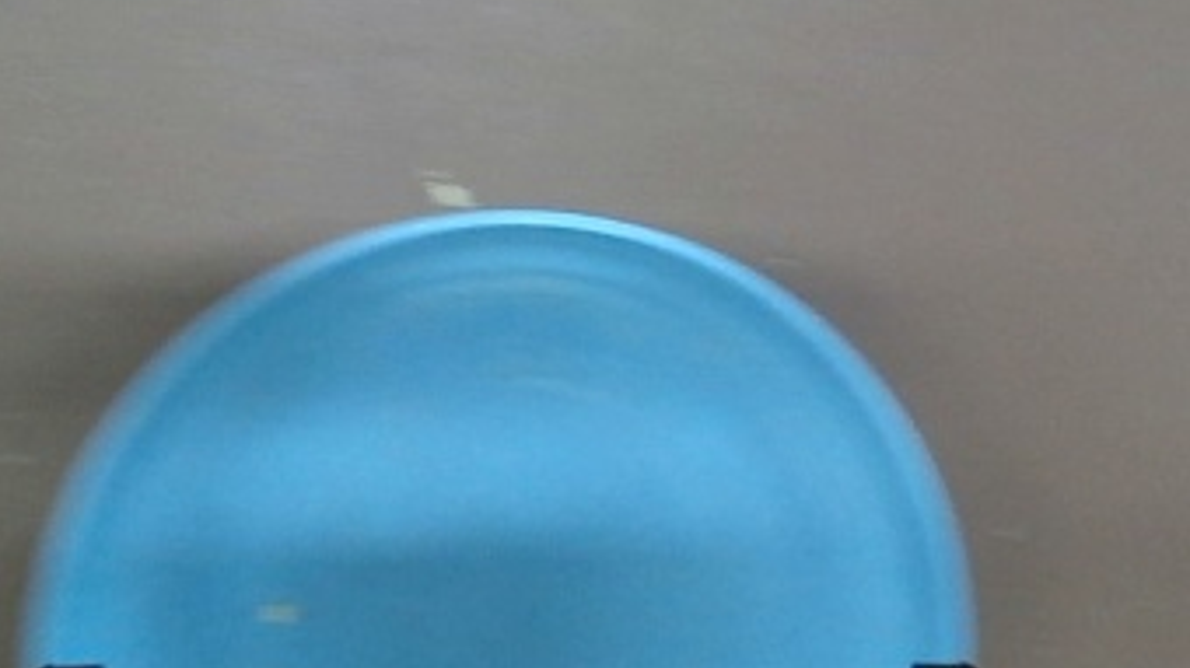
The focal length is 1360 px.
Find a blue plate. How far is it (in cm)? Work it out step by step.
Pixel: (505, 568)
Edges: (29, 610), (967, 610)
Size in the image = 967 - 29 = 938 px
Physical size ≈ 20.2 cm
Depth = focal length · physical size / size in the image = 1360 · 20.2 / 938 = 29.3 cm
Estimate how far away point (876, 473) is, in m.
0.30
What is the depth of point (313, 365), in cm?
29.5
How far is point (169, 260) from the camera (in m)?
0.30
